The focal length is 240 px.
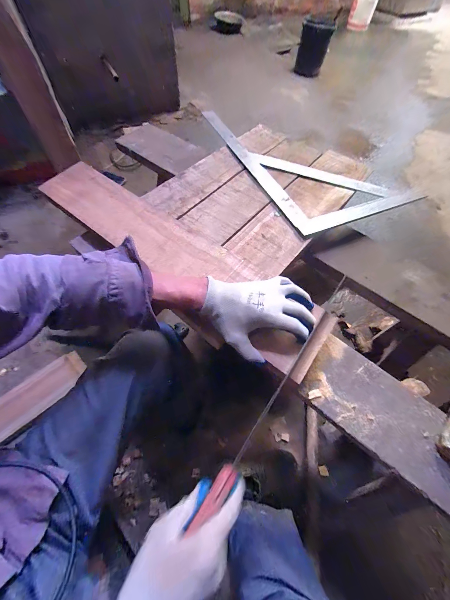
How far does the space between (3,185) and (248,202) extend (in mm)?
490

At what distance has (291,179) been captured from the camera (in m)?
0.64

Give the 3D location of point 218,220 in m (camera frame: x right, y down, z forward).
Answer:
(-0.016, -0.183, 0.551)

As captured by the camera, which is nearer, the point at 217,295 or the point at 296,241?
the point at 217,295

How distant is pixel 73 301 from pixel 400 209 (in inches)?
28.89

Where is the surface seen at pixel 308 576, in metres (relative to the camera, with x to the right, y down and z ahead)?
(0.130, 0.428, 0.370)

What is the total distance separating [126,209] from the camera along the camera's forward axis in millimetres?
506

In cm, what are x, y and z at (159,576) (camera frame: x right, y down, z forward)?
(-6.1, 25.9, 22.4)

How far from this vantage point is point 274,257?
505mm

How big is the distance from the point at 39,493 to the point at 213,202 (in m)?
0.61

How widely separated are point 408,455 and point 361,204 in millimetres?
531

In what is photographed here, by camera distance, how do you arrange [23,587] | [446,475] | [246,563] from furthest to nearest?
1. [246,563]
2. [446,475]
3. [23,587]

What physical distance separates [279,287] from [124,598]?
380mm

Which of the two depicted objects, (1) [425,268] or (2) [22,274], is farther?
(1) [425,268]

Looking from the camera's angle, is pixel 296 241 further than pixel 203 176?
No

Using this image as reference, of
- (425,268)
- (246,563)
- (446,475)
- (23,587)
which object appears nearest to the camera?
(23,587)

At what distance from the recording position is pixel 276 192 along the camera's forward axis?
597mm

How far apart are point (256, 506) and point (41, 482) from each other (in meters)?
0.46

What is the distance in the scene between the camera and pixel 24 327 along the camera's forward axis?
0.28 m

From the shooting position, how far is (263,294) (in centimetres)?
36.4

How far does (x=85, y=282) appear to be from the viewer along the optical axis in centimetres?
30.2

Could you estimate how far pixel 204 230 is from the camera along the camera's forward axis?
53.4 centimetres

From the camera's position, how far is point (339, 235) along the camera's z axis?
55.8 centimetres
